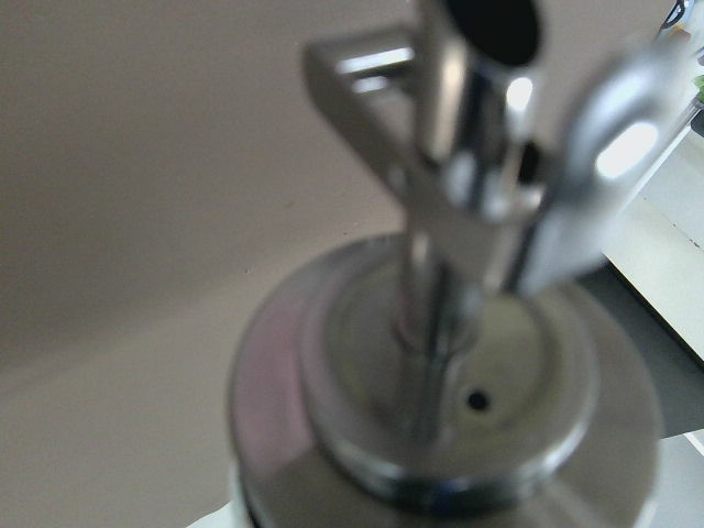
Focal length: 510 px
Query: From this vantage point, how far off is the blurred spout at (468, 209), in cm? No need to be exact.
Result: 9 centimeters.
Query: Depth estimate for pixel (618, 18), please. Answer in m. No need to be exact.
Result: 0.43 meters.
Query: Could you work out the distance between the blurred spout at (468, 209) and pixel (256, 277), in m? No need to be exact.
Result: 0.35 meters.
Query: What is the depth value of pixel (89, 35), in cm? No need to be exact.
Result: 21 centimeters.
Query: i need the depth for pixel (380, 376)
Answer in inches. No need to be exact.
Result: 5 inches.
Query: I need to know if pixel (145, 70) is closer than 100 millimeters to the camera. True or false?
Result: False.
